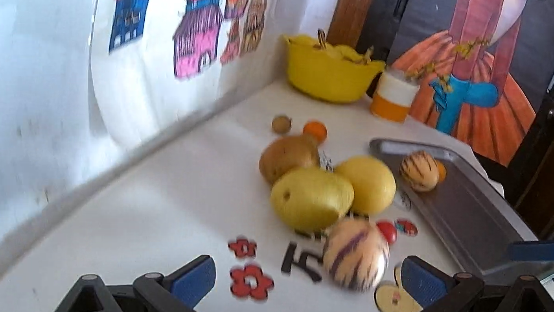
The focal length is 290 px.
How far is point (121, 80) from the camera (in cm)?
17.0
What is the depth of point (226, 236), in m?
0.21
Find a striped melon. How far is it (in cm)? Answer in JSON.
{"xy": [355, 255], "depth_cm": 18.8}
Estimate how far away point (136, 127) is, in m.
0.19
